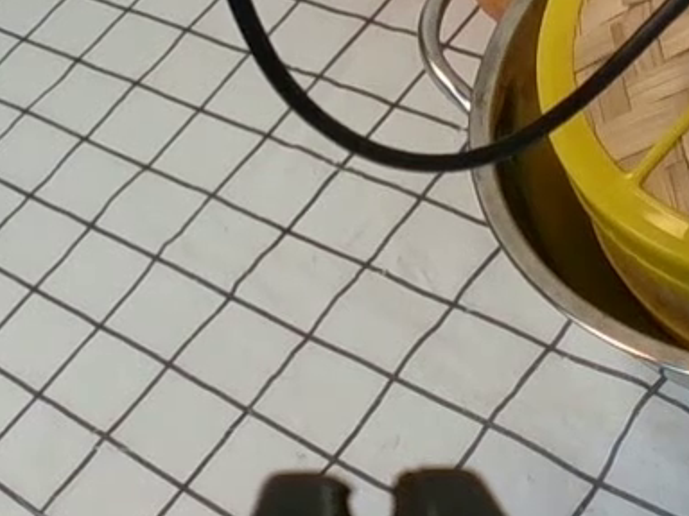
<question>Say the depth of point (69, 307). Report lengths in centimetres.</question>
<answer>74.6 cm.</answer>
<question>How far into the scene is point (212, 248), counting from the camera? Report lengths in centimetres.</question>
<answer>73.7 cm.</answer>
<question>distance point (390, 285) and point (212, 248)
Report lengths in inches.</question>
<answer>3.9 in.</answer>
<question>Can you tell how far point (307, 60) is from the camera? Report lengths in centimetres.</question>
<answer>79.5 cm.</answer>
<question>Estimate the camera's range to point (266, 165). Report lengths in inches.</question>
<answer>29.9 in.</answer>
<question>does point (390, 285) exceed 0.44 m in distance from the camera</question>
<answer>Yes.</answer>
